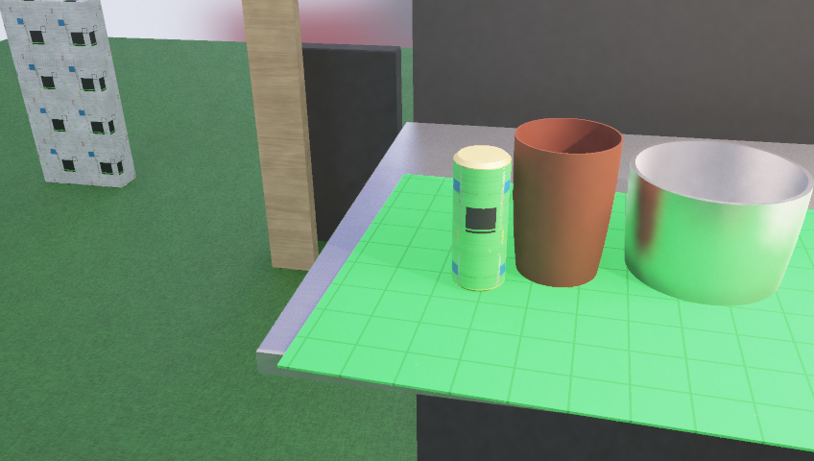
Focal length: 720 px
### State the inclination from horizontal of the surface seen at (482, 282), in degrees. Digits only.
90

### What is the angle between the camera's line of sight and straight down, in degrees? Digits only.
63

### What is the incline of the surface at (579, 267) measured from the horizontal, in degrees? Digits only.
84

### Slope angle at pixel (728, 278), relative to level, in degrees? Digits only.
85

